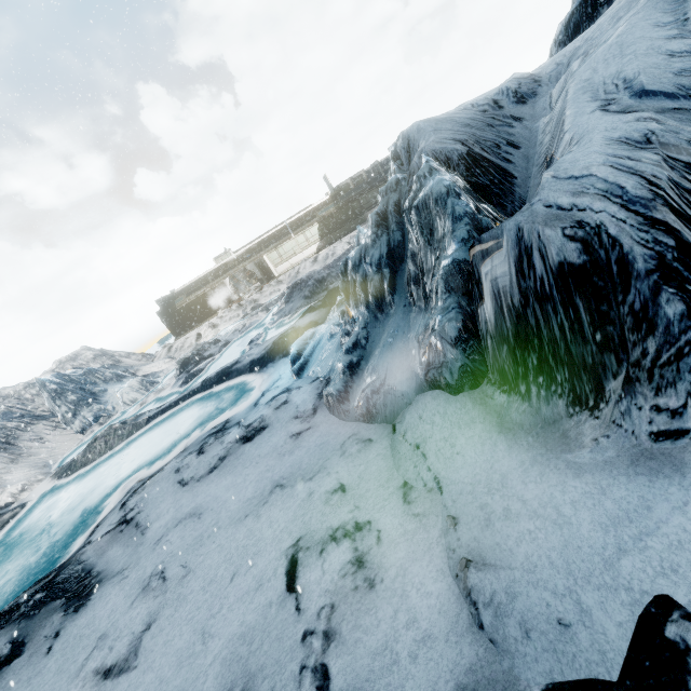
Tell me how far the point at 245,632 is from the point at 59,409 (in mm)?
30546

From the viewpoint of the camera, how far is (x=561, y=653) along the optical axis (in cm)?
306

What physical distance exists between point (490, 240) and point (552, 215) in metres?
0.86

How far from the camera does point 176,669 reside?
530cm

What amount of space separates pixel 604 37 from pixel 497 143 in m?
2.84

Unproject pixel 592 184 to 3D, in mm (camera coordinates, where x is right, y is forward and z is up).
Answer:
(2708, 3793, 1772)

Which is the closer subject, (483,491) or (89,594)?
(483,491)

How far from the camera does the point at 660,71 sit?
4.99 metres

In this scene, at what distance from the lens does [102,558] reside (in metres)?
9.41

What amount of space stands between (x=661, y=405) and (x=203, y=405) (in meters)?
17.7

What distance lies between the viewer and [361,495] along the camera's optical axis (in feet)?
20.5

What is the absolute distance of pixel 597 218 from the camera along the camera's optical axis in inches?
142

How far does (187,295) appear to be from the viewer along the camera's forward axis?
45.9 m

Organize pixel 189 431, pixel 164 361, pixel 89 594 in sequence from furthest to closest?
pixel 164 361 > pixel 189 431 > pixel 89 594

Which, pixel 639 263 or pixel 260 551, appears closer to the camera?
pixel 639 263

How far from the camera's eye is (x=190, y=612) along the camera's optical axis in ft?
20.0

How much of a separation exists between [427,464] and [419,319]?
304 cm

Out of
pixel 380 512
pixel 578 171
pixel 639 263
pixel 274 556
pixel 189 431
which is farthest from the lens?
pixel 189 431

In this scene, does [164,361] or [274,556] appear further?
[164,361]

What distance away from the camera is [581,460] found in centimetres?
406

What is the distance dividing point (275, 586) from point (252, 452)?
466 cm

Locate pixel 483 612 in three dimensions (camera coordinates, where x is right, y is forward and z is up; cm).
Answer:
(147, 369, -285)

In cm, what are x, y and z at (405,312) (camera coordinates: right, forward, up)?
(138, 797, 76)
